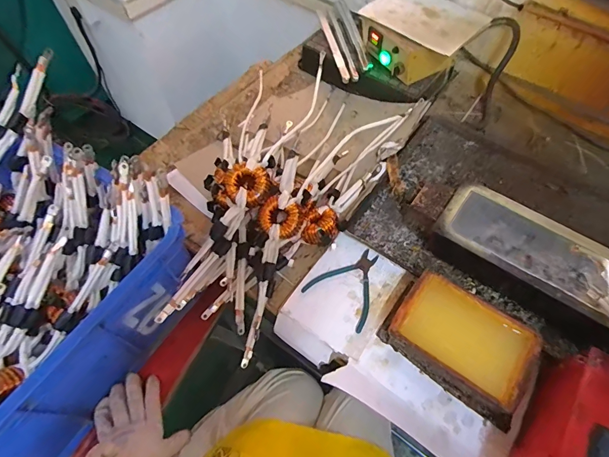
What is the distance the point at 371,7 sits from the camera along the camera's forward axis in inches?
35.81

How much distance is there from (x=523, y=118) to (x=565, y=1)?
9.74 inches

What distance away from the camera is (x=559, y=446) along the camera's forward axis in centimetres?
40.6

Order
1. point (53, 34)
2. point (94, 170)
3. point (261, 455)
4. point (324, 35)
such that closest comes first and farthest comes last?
point (261, 455), point (94, 170), point (324, 35), point (53, 34)

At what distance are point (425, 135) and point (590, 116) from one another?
1.372ft

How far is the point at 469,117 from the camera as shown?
0.882 m

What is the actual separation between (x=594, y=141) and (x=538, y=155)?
15.7 centimetres

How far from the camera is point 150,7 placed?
125.2 cm

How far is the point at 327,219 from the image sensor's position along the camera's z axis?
27.08 inches

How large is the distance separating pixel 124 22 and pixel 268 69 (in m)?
0.646

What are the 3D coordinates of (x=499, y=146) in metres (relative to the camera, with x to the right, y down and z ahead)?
(0.456, -0.190, 0.816)

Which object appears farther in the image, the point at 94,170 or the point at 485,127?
the point at 485,127

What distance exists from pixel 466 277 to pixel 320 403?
1.184 feet

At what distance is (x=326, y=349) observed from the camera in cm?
60.0

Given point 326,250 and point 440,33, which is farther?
point 440,33

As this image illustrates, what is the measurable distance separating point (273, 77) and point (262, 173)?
17.65 inches

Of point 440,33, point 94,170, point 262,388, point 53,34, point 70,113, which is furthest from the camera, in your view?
point 70,113

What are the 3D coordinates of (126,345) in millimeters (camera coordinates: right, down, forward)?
(-287, 193, 633)

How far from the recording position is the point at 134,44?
136.6 centimetres

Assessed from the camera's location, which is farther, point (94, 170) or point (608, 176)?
point (608, 176)

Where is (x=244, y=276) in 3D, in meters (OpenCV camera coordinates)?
(-0.106, 0.089, 0.690)

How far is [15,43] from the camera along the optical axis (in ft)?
4.018

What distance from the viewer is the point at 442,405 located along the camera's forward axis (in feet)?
1.755
